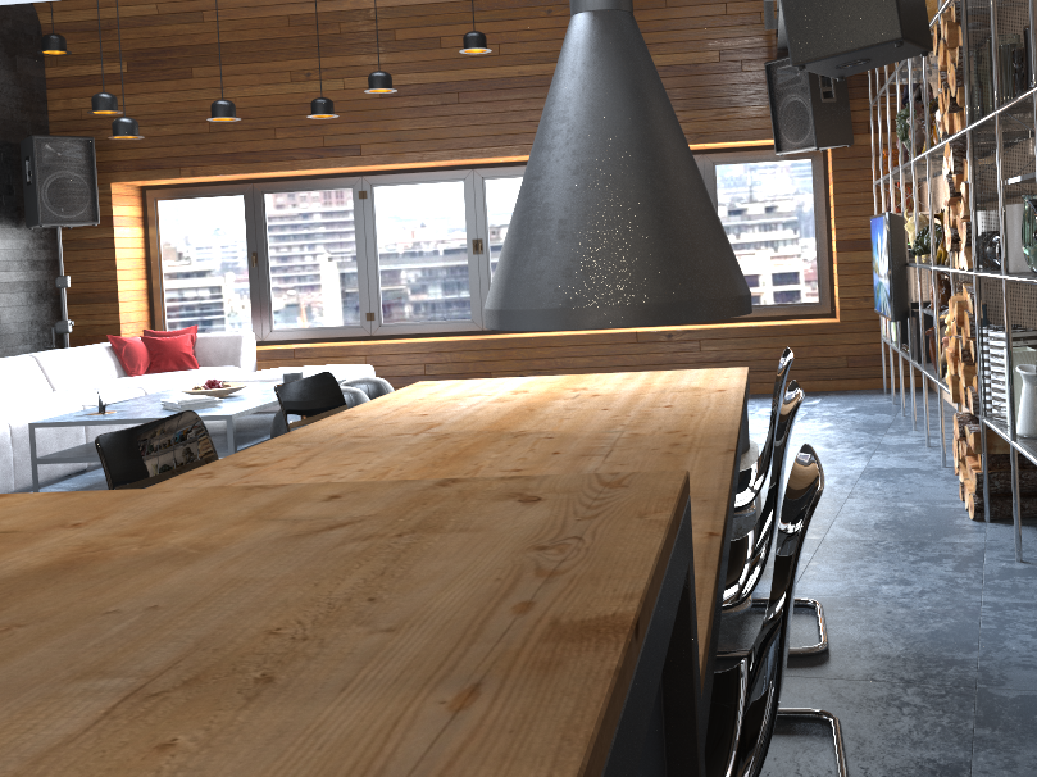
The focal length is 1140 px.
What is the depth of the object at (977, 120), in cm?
461.2
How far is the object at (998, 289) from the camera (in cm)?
473.4
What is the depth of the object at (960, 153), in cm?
465.8
